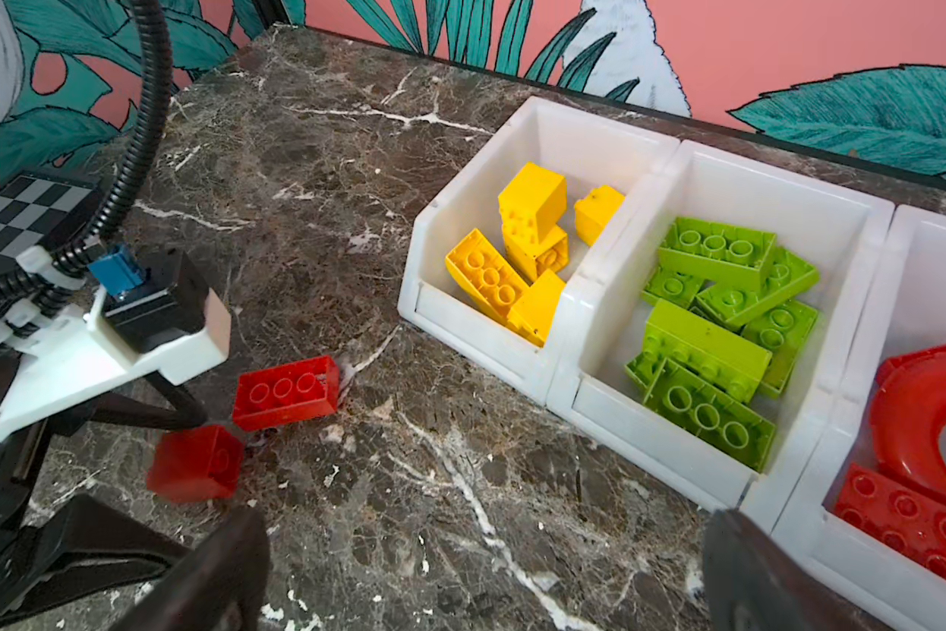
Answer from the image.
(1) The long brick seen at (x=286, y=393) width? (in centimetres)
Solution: ~3.8cm
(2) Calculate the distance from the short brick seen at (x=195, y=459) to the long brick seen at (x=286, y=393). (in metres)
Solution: ~0.060m
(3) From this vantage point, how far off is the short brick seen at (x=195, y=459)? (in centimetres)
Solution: ~30.8cm
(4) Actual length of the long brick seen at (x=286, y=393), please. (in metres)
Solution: ~0.072m
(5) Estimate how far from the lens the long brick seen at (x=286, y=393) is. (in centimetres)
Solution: ~33.5cm
